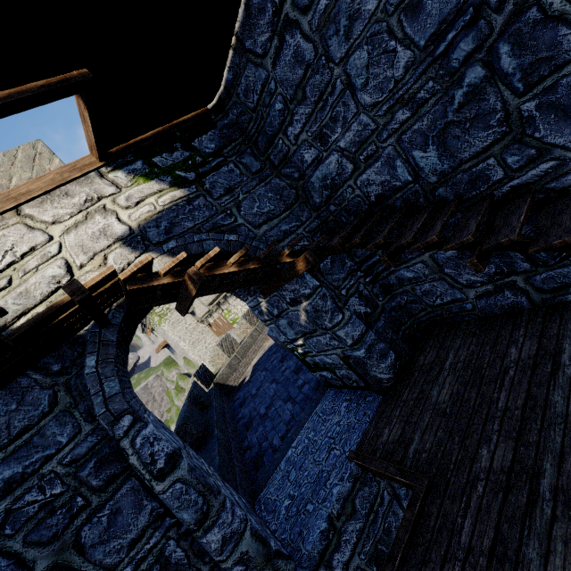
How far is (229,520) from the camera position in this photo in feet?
11.0

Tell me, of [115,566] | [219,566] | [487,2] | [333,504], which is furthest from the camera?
[333,504]

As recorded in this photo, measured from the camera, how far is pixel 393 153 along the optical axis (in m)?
3.98

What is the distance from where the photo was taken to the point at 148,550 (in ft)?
10.4

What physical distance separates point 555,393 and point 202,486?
4082 mm

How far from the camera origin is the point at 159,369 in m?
66.2

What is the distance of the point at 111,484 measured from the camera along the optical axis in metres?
3.21

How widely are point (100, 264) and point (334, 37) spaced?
4140mm

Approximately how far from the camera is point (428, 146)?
12.0ft

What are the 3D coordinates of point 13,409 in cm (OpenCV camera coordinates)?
(-291, 132, 306)

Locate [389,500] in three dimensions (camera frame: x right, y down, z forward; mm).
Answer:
(1644, 3408, 4516)

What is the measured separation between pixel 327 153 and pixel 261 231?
1.65m

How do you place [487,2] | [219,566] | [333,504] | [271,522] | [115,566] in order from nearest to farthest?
[487,2], [115,566], [219,566], [333,504], [271,522]

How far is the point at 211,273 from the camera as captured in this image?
338 cm

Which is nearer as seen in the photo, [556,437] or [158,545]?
[556,437]

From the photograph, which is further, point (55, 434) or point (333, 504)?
point (333, 504)

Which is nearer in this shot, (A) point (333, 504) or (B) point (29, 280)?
(B) point (29, 280)

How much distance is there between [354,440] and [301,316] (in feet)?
7.48

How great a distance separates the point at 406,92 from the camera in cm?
343

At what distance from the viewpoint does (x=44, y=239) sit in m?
3.62

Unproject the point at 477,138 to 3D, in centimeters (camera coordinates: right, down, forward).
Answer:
(222, -169, 329)

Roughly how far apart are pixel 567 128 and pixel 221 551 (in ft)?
18.9

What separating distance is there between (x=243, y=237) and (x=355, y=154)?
7.08 feet
